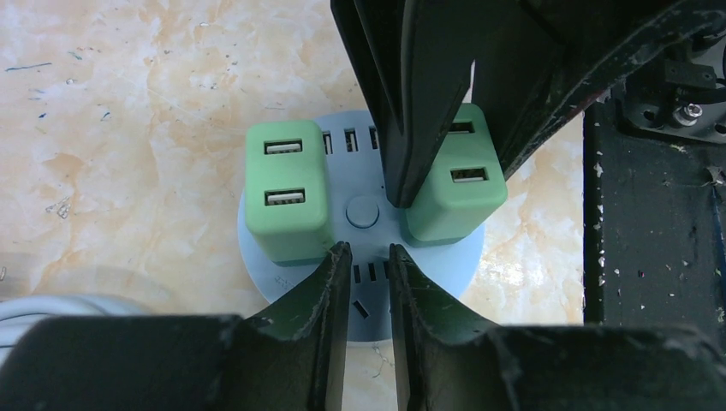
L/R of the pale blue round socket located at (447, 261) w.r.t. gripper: Right.
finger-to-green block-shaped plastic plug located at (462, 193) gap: 5.0 centimeters.
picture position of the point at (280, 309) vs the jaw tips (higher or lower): Lower.
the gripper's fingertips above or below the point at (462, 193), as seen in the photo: Below.
